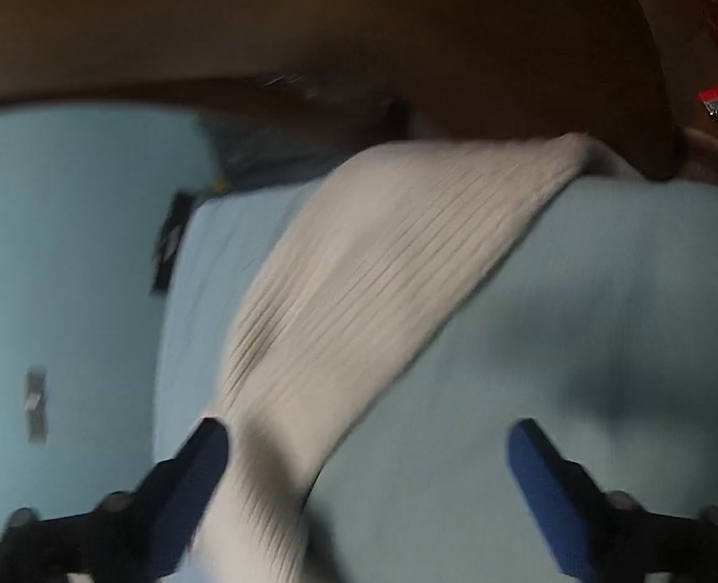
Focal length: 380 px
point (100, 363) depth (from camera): 5.3 ft
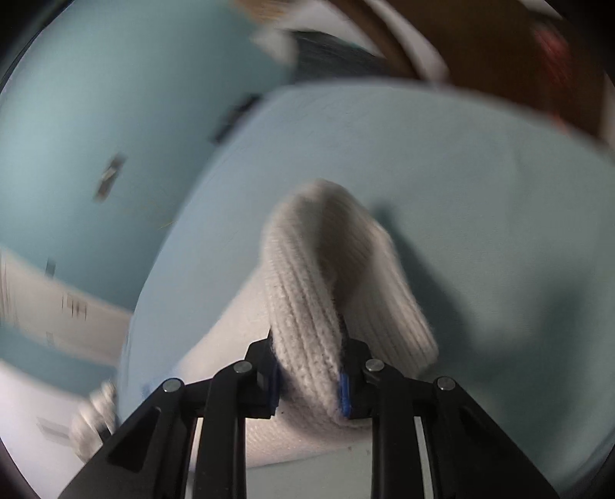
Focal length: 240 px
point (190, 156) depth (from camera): 4.7 ft
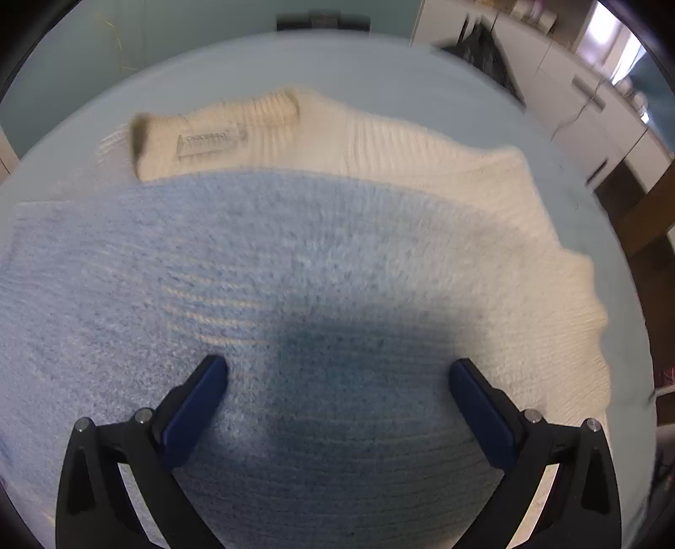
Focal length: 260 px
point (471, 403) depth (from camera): 0.3 ft
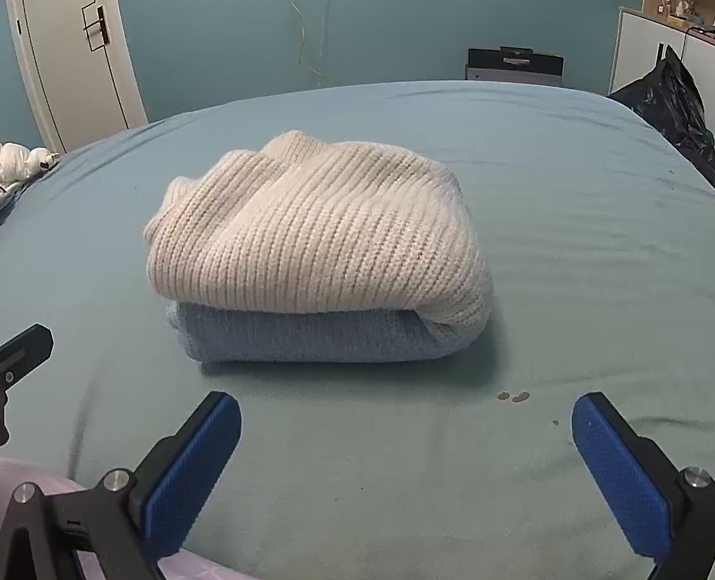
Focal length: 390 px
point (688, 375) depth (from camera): 0.7 ft
